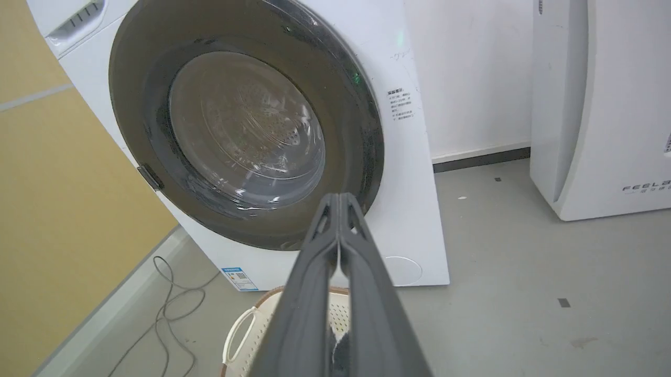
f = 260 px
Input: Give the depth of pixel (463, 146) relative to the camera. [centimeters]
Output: From the lens, pixel (463, 146) is about 91.3 cm away.
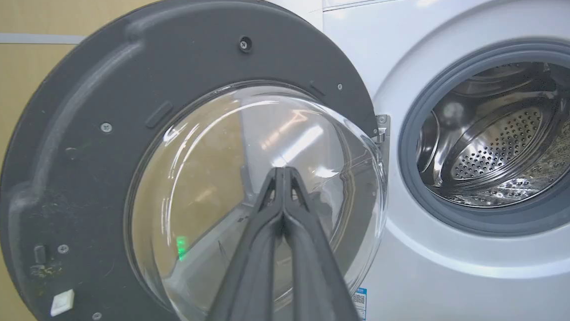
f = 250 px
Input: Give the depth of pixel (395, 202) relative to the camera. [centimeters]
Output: From the lens, pixel (395, 202) is about 49.1 cm away.
